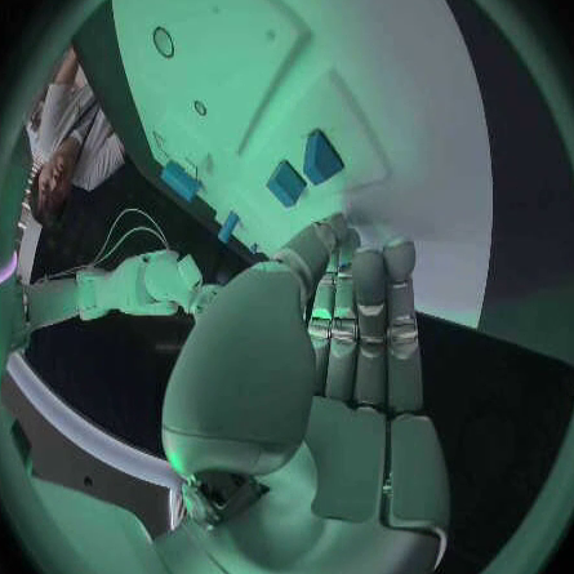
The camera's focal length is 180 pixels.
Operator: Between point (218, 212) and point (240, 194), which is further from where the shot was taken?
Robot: Between point (240, 194) and point (218, 212), the one lying at greater depth is point (218, 212).
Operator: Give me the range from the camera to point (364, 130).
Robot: Looking through the camera, point (364, 130) is about 6.3 cm away.
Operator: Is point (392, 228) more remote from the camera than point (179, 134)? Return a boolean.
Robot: False
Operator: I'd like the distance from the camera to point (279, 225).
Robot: Point (279, 225) sits 21.0 cm from the camera.
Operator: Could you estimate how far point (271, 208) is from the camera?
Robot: From the viewpoint of this photo, point (271, 208) is 18.6 cm away.
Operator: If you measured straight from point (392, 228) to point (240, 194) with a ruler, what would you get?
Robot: A string stretched from point (392, 228) to point (240, 194) would measure 16.9 cm.
